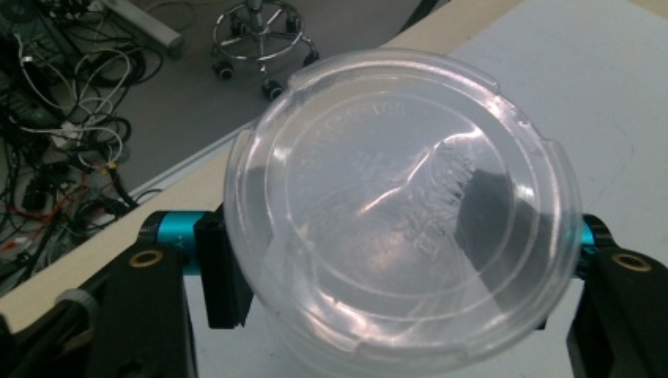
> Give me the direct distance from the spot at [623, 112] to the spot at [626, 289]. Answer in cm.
approximately 38.1 centimetres
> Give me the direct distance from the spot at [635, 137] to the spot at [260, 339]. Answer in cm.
approximately 39.2 centimetres
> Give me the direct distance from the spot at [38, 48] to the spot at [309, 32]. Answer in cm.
approximately 92.4 centimetres
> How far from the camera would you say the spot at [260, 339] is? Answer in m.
approximately 0.249 metres
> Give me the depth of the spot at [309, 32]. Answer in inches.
approximately 52.4 inches
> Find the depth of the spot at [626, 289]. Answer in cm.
approximately 6.5 centimetres
